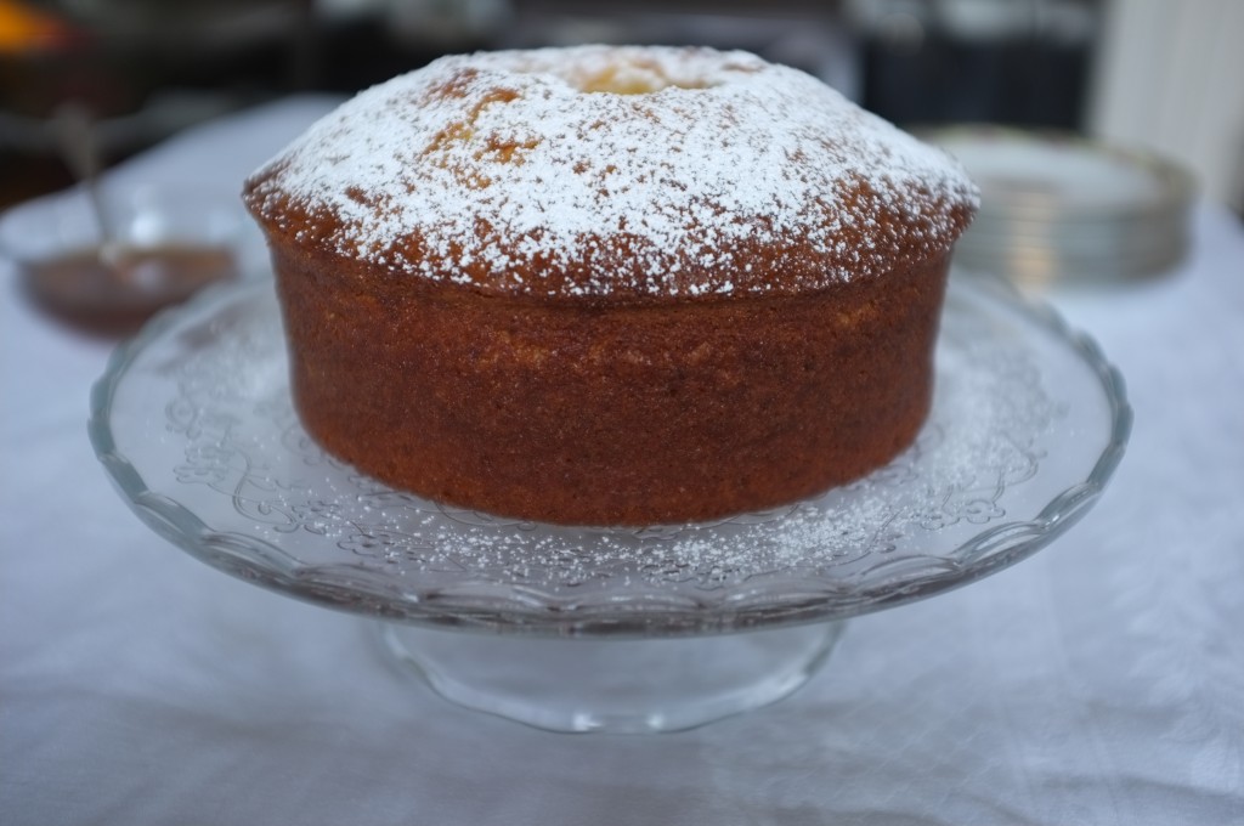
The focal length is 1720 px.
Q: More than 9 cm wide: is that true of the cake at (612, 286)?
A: Yes.
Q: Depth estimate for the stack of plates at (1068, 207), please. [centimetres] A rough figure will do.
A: 78 cm.
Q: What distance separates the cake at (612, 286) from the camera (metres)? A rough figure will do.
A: 0.49 m.
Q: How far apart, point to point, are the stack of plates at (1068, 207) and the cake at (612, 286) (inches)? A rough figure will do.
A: 14 in.
